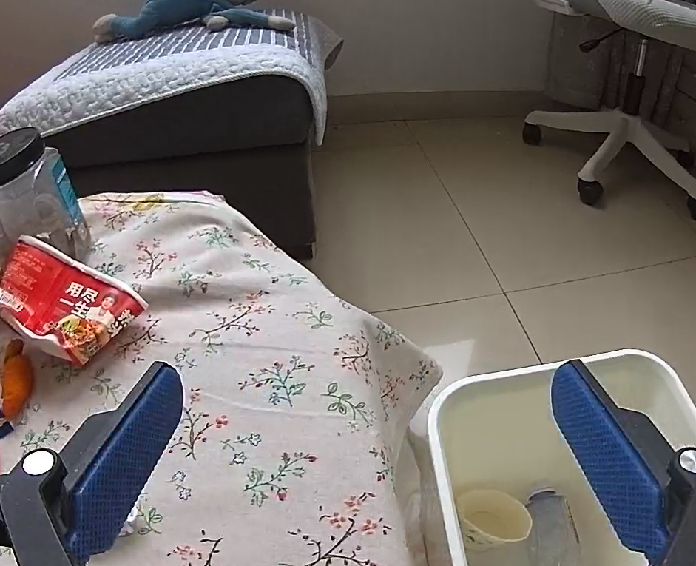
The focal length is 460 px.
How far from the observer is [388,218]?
0.94 meters

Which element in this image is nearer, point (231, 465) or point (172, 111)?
point (231, 465)

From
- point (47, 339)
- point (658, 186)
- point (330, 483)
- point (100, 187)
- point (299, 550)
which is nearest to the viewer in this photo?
point (299, 550)

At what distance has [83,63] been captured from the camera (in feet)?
2.22

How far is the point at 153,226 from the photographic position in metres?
0.47

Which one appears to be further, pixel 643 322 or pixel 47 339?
pixel 643 322

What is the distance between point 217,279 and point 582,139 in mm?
1205

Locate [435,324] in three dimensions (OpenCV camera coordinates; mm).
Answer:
(139, 67, 722)

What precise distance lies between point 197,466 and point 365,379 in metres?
0.14

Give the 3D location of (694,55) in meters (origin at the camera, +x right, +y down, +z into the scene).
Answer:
(1.043, -0.663, 0.951)

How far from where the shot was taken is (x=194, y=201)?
0.51 metres

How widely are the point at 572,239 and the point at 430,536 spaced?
765mm

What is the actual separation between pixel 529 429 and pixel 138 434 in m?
0.36

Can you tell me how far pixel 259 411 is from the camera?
32.1cm

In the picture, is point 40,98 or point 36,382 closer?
point 36,382

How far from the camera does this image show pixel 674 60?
3.323ft

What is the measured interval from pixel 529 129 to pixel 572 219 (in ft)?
1.28

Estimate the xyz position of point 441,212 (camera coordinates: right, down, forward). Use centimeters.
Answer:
(19.8, -14.7, 94.4)

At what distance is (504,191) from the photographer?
1.00 m

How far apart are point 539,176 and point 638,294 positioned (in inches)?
17.02

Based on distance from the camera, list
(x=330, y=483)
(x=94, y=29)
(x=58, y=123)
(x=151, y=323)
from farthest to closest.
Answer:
(x=94, y=29), (x=58, y=123), (x=151, y=323), (x=330, y=483)

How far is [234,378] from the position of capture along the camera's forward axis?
1.120 ft

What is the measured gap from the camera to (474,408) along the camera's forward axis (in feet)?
1.11
